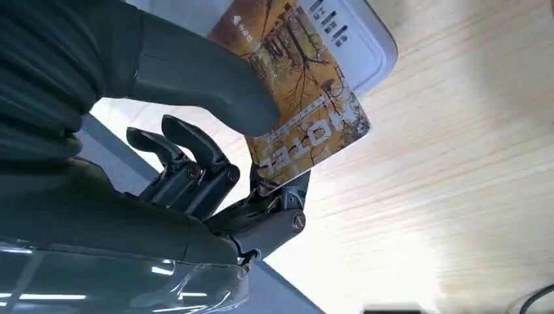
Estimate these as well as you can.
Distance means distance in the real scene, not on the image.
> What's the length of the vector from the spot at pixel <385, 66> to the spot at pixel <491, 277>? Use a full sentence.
The estimated distance from the spot at pixel <491, 277> to the spot at pixel <385, 66> is 10.3 inches.
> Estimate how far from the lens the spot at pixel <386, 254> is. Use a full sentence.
In camera coordinates, the spot at pixel <386, 254> has a depth of 11.2 inches.
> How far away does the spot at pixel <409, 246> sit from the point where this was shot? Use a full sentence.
Looking through the camera, the spot at pixel <409, 246> is about 10.6 inches away.
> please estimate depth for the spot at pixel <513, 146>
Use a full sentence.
The z-distance from the camera to the spot at pixel <513, 146> is 7.2 inches.
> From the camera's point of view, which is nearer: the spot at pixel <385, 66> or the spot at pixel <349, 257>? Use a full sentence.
Comparing the spot at pixel <385, 66> and the spot at pixel <349, 257>, the smaller distance from the camera belongs to the spot at pixel <385, 66>.
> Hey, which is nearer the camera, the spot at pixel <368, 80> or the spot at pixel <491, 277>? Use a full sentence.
Comparing the spot at pixel <368, 80> with the spot at pixel <491, 277>, the nearer to the camera is the spot at pixel <368, 80>.
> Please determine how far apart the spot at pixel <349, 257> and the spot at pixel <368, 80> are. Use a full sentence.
Measured point to point, the spot at pixel <349, 257> and the spot at pixel <368, 80> are 8.3 inches apart.
